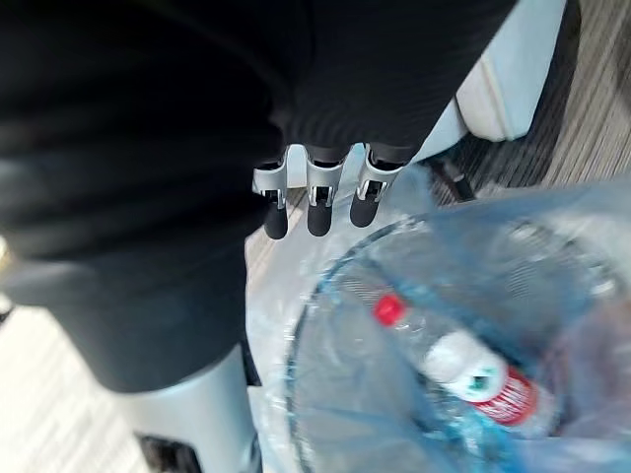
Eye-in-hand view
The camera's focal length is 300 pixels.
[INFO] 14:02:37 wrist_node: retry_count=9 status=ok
Compared with pixel (40, 245), is the red label at (509, 399) closer to the camera?
No
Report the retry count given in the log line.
9 retries
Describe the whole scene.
A robotic hand with a black covering and silver and black fingers reaches in from the upper left. Below it is a round bin lined with a translucent bluish plastic bag, holding a clear bottle with a red cap and a red and white label. A wood-look floor and part of a white object are visible around the bin.
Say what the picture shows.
A robotic hand is held over a bin lined with a bluish plastic bag that has a plastic bottle inside.
